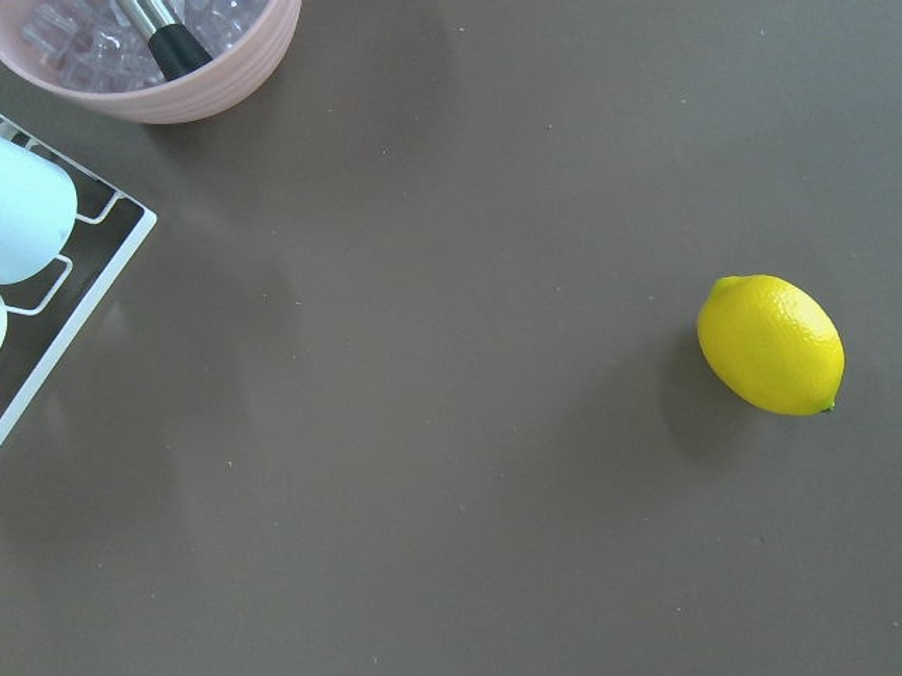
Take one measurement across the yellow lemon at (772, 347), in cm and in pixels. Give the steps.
Actual size ≈ 6.8 cm
Edge pixels: (745, 401), (801, 290)
Size in pixels = √((801 − 745)² + (401 − 290)²) = 124 px
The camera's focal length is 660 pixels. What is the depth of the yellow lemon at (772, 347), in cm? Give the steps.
Distance from the camera = focal length × actual size ÷ size in pixels = 660 × 6.8 ÷ 124 = 36.2 cm
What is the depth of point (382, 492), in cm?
40.8
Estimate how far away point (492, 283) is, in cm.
42.5
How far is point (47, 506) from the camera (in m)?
0.421
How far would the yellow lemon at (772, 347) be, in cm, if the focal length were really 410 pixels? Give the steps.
Distance from the camera = focal length × actual size ÷ size in pixels = 410 × 6.8 ÷ 124 = 22.5 cm
